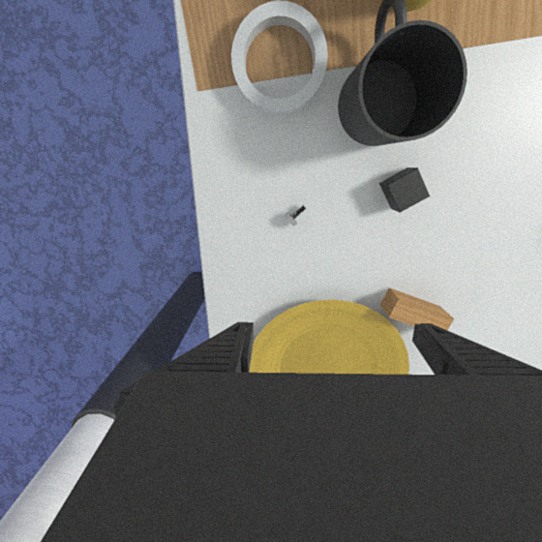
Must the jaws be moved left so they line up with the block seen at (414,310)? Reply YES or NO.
NO

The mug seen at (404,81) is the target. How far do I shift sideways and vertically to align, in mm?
Correction is 114 mm to the right and 138 mm up.

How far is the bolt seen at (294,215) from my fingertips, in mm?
291 mm, roughly.

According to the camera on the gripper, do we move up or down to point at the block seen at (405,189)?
I'd say up.

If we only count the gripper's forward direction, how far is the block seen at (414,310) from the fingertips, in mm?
It's 259 mm.

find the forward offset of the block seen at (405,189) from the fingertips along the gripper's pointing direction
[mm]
272 mm ahead.

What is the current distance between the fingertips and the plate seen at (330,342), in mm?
The plate seen at (330,342) is 353 mm away.

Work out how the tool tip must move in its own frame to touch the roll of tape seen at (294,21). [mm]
10 mm to the left, 191 mm up and 293 mm forward.

